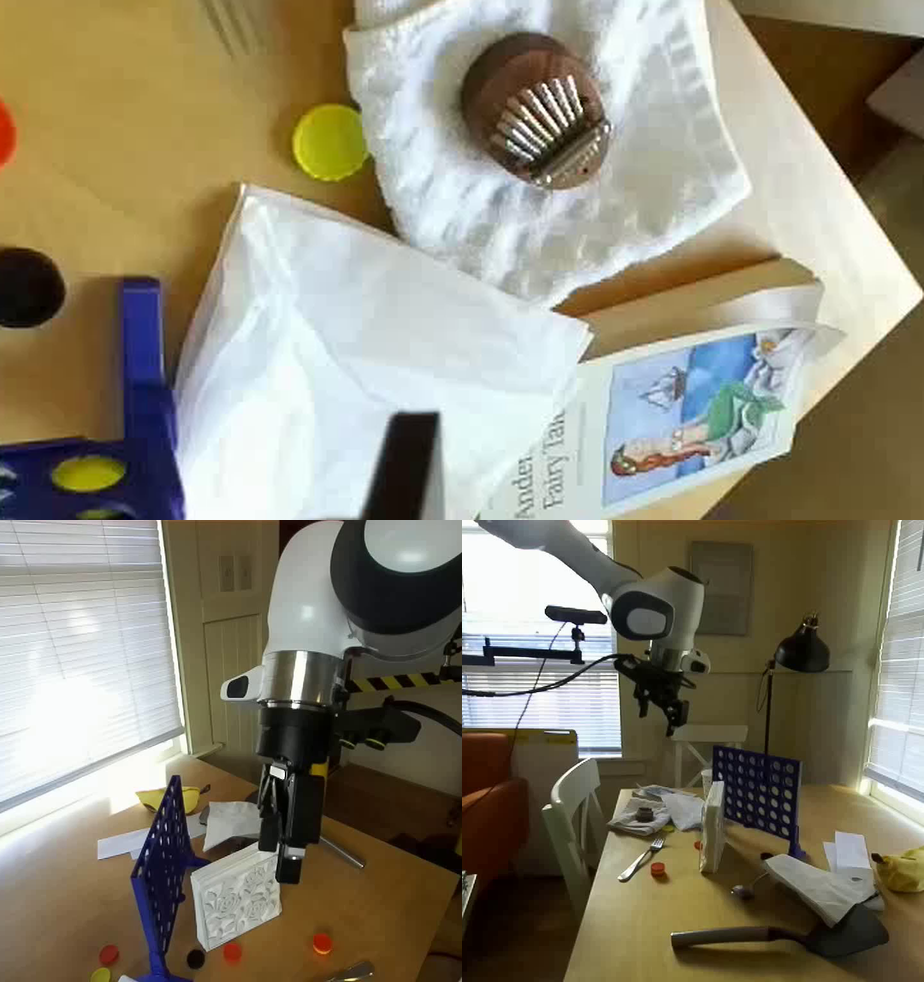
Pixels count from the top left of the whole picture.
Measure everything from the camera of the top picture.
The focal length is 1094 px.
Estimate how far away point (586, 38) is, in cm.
44.5
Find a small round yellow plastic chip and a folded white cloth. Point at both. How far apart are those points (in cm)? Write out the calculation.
Small round yellow plastic chip: at (333, 142), depth ≈ 44.3 cm
Folded white cloth: at (410, 104), depth ≈ 42.8 cm
Offset in the image plane ≈ 3.5 cm
Depth offset = 44.3 - 42.8 = 1.5 cm
Distance = sqrt(offset in the image plane^2 + depth offset^2) = sqrt(3.5^2 + 1.5^2) = 3.8 cm
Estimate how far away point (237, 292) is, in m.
0.442
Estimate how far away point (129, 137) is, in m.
0.408
